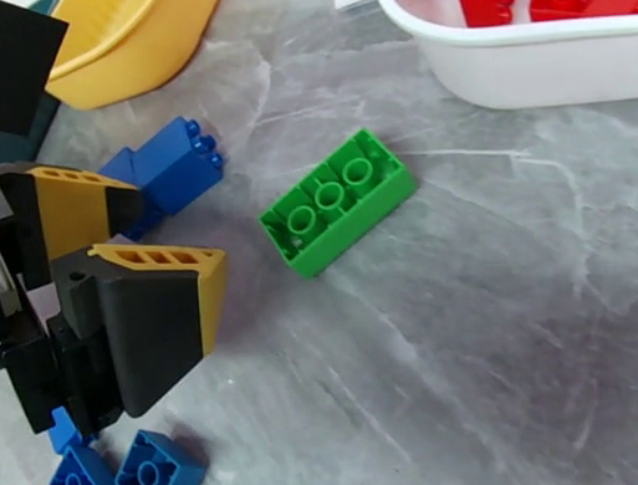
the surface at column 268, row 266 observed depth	25 cm
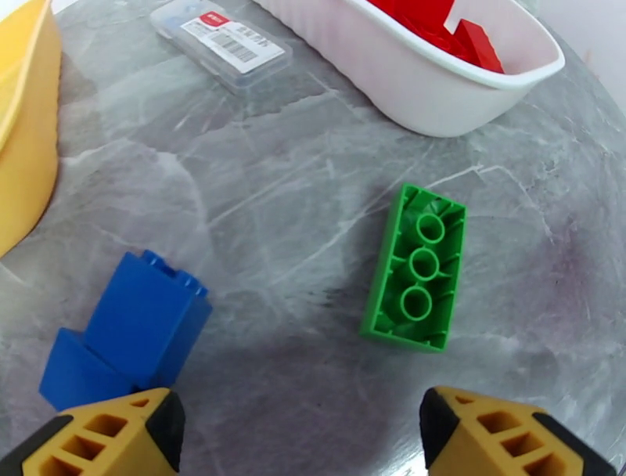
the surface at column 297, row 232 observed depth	15 cm
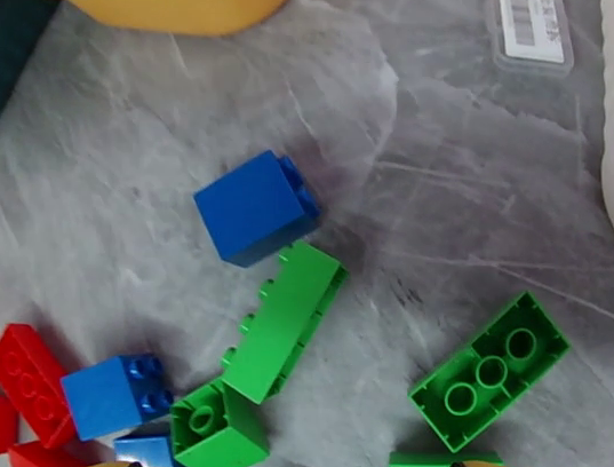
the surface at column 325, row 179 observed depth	22 cm
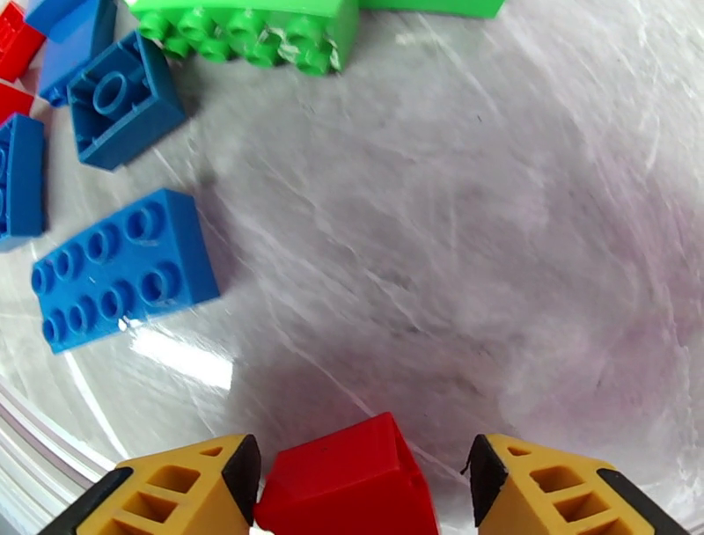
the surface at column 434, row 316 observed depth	10 cm
